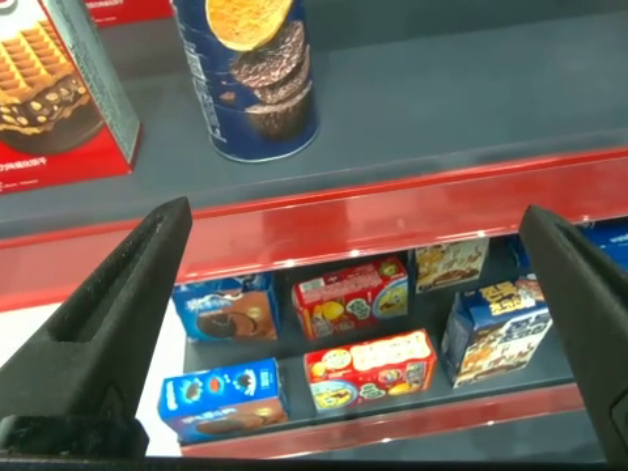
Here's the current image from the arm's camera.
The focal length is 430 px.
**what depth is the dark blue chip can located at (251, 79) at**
19.9cm

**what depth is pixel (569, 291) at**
10.0cm

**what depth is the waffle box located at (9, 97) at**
19.9cm

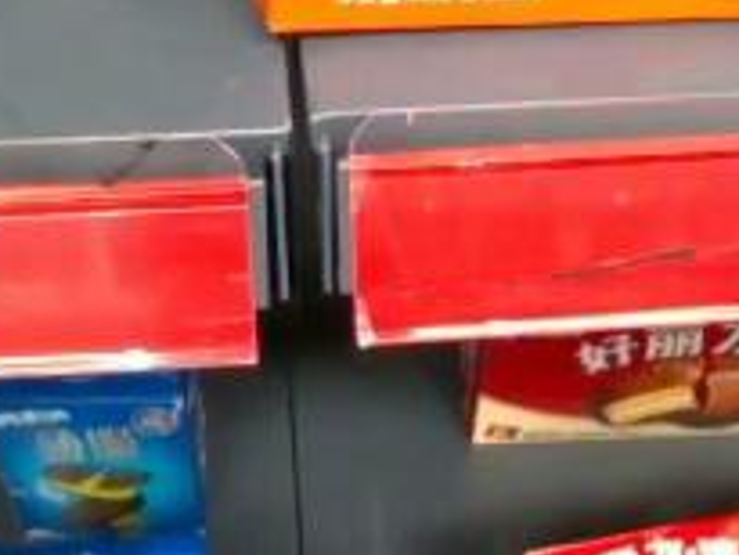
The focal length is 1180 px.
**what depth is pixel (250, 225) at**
23.6cm

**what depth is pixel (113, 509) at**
57.5cm

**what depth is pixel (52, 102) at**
23.9cm

